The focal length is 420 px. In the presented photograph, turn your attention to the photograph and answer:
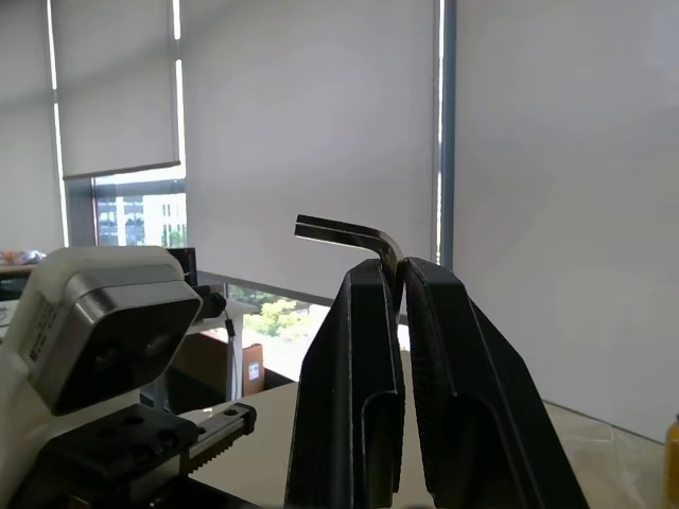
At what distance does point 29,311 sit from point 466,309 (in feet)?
0.38

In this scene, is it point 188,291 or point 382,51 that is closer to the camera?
point 188,291

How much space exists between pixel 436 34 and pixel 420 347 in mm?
867

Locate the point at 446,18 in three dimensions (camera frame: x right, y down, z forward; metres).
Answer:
(0.213, -0.445, 0.783)

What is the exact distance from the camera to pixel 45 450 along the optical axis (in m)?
0.12

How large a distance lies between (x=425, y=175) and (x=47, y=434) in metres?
0.80

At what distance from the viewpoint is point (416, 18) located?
82.4 centimetres

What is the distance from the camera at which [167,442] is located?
131 millimetres

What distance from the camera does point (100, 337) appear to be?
0.11 m

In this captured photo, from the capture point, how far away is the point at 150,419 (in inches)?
5.40

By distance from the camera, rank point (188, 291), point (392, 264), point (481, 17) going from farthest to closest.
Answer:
point (481, 17)
point (188, 291)
point (392, 264)

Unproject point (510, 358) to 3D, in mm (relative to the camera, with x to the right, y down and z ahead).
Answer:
(28, 17, 67)

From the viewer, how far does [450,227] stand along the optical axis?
0.82 metres

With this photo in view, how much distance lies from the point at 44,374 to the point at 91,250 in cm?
3.6

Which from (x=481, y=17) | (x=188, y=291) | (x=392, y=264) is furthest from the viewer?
(x=481, y=17)

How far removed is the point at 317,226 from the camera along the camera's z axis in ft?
0.36

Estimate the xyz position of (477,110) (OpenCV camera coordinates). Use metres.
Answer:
(0.267, -0.265, 0.769)

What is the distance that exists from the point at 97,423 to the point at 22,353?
3.1cm

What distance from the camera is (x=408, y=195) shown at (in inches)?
34.26

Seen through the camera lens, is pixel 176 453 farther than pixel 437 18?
No

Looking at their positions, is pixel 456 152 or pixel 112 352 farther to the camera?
pixel 456 152

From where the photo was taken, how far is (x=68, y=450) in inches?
4.56

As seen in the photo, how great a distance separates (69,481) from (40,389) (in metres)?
0.03
